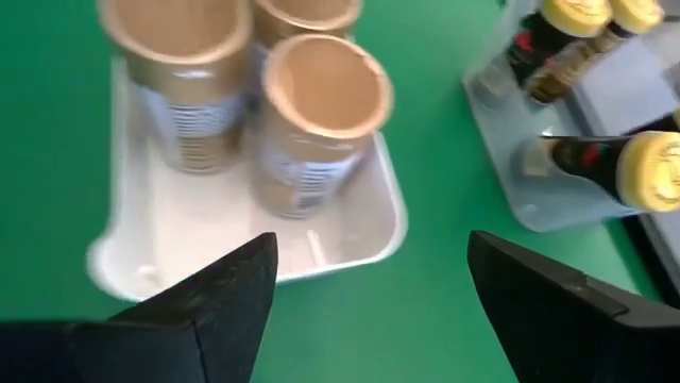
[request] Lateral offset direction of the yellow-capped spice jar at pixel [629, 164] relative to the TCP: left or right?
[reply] Right.
